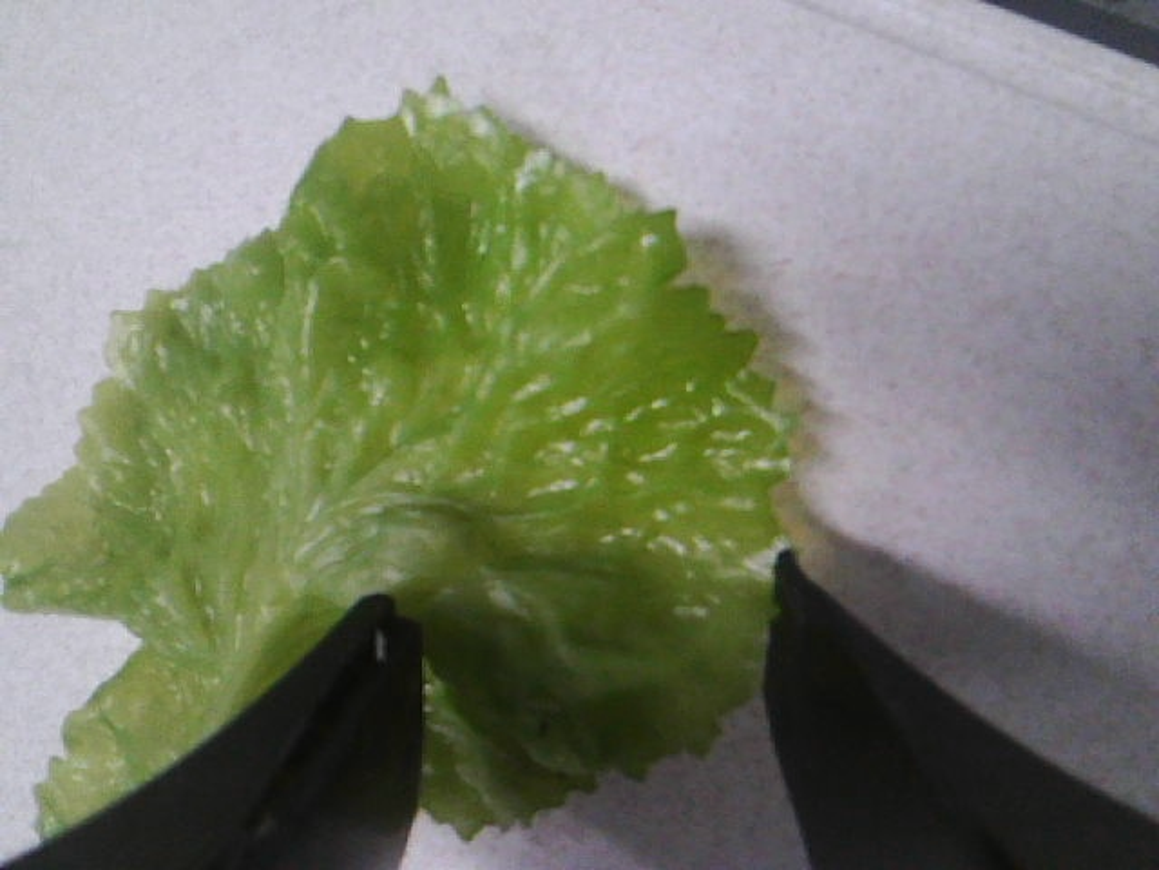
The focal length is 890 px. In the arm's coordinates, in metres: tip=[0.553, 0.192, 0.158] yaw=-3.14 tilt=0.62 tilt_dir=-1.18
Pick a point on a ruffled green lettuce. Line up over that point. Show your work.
Ruffled green lettuce: at (448, 394)
Where the gripper would land: (613, 654)
Error right in the image ~ -0.026 m
Error up in the image ~ 0.039 m
Image right, in the arm's axes = (cos(yaw), sin(yaw)) = (cos(-3.14), sin(-3.14)) = (-1.000, -0.002)
Image up, in the arm's axes = (-sin(yaw), cos(yaw)) = (0.002, -1.000)
Move = error right * image right + error up * image up = -0.026 * (-1.000, -0.002) + 0.039 * (0.002, -1.000) = (0.026, -0.039) m
Goal = tip + move = (0.553, 0.192) + (0.026, -0.039) = (0.579, 0.153) m
Length of the move = sqrt(0.026**2 + (-0.039)**2) = 0.047 m
Lined up before the move (within 0.02 m)? 0.047 >= 0.02, so no
